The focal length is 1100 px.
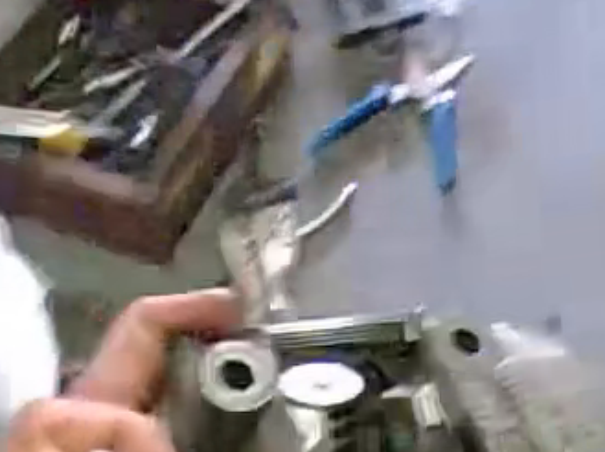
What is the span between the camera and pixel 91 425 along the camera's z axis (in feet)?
0.818

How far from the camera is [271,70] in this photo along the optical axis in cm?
100.0

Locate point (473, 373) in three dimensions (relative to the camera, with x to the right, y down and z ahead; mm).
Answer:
(43, 37, 273)

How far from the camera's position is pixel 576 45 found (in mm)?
1313

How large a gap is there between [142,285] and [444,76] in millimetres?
338

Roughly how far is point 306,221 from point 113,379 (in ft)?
2.107

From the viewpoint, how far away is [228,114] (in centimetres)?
94.0

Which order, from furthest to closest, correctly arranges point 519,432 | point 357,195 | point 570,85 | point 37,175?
point 570,85 > point 357,195 > point 37,175 > point 519,432

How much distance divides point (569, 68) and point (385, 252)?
48.6cm

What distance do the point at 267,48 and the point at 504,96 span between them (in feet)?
1.521

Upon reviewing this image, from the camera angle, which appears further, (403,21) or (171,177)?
(403,21)

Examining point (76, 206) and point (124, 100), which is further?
point (124, 100)

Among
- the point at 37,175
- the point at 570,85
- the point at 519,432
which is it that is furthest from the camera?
the point at 570,85

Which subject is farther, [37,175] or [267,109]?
[267,109]

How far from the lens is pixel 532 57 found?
1.346 meters

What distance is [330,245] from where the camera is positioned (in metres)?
0.960

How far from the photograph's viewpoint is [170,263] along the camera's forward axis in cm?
91.5

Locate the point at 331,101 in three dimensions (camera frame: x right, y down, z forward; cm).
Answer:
(2.8, -11.5, 101.9)

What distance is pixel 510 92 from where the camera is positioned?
1.368 metres

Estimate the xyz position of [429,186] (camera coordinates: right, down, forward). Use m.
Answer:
(0.112, -0.035, 0.962)

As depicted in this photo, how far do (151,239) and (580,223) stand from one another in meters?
0.649

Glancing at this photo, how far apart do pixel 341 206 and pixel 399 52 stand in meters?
0.183

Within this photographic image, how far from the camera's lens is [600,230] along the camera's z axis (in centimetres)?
133.9
